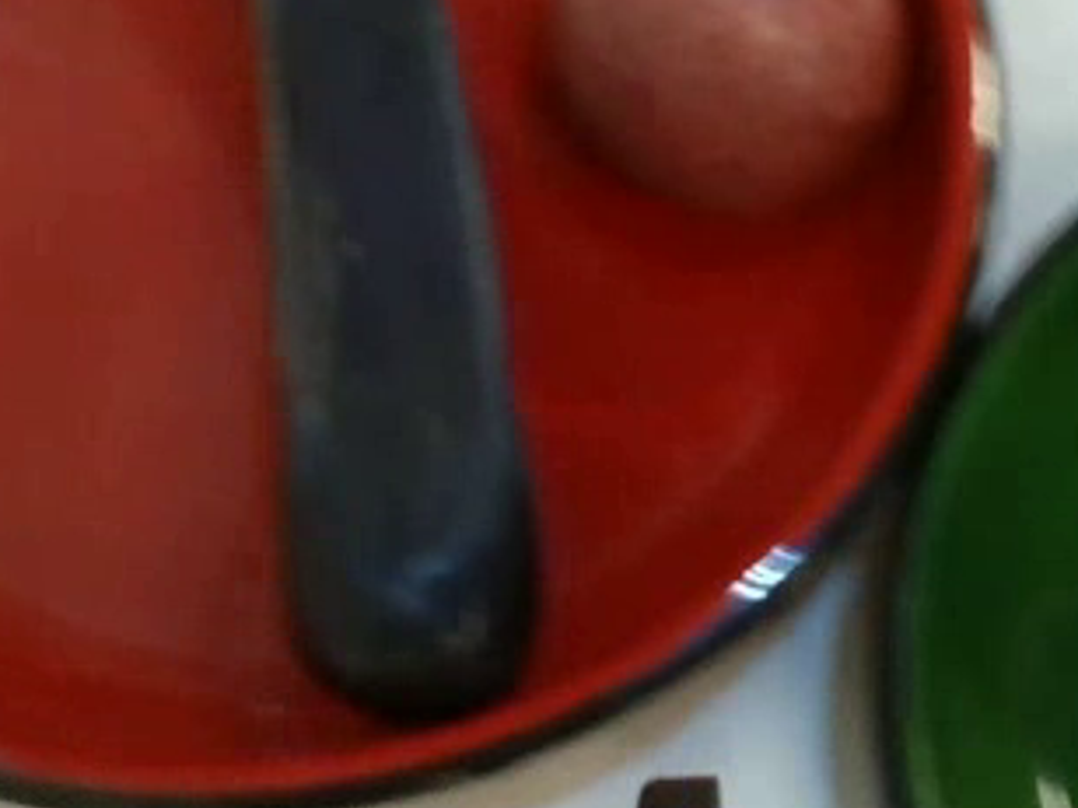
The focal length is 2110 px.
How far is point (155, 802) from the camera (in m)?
0.306
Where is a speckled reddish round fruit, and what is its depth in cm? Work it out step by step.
Location: (729, 5)
Endpoints: (554, 8), (904, 8)
Size in the image = 904 - 554 = 350 px
Real size ≈ 5.7 cm
Depth = focal length · real size / size in the image = 2110 · 5.7 / 350 = 34.4 cm
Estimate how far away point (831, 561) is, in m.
0.356
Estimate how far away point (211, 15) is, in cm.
39.7
